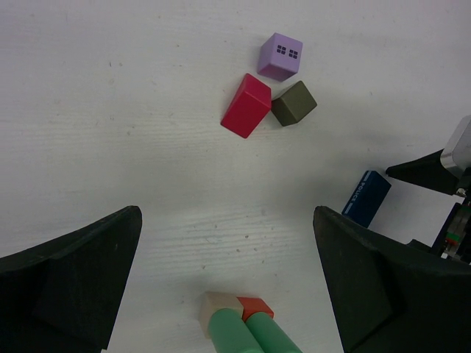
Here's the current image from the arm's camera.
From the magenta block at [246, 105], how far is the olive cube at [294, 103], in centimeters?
It comes to 4.4 cm.
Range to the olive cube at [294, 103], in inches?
It's 10.3 in away.
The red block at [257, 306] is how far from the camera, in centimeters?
Approximately 26.5 cm.
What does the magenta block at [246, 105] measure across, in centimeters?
Probably around 3.3 cm.
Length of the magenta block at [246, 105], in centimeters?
It's about 5.4 cm long.
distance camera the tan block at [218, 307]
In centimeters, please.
Close to 24.4 cm.
